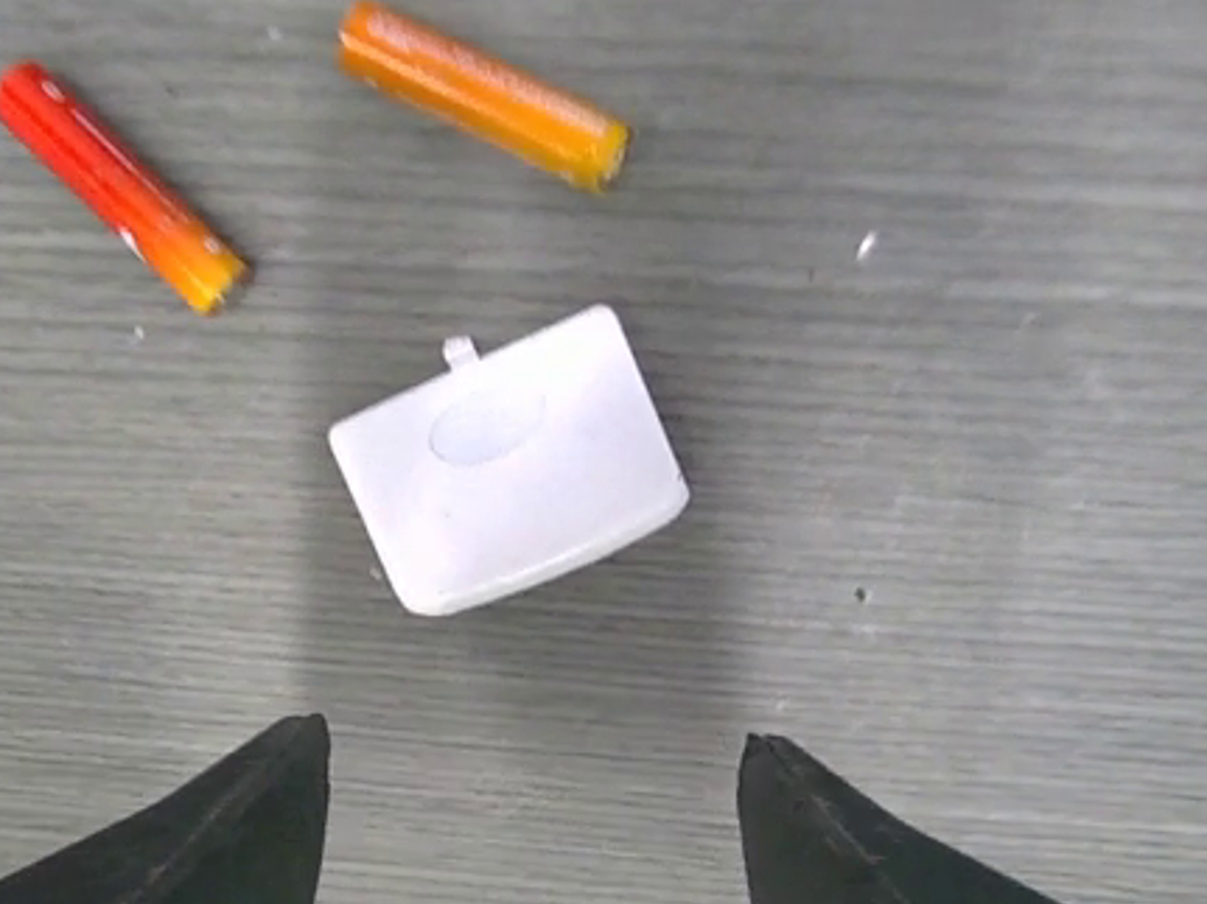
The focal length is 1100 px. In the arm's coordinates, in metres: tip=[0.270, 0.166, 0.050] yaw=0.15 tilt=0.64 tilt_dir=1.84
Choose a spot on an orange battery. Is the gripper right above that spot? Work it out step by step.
Orange battery: at (429, 71)
Going straight down, the gripper lands at: (552, 678)
Error right in the picture: about -0.017 m
Error up in the picture: about 0.091 m
Picture right, in the arm's axes = (cos(yaw), sin(yaw)) = (cos(0.15), sin(0.15)) = (0.989, 0.149)
Picture up, in the arm's axes = (-sin(yaw), cos(yaw)) = (-0.149, 0.989)
Move = error right * picture right + error up * picture up = -0.017 * (0.989, 0.149) + 0.091 * (-0.149, 0.989) = (-0.030, 0.087) m
Target = tip + move = (0.270, 0.166) + (-0.030, 0.087) = (0.240, 0.253) m
Distance to move = sqrt((-0.030)^2 + 0.087^2) = 0.092 m
Lined up (within 0.02 m)? 0.092 >= 0.02, so no
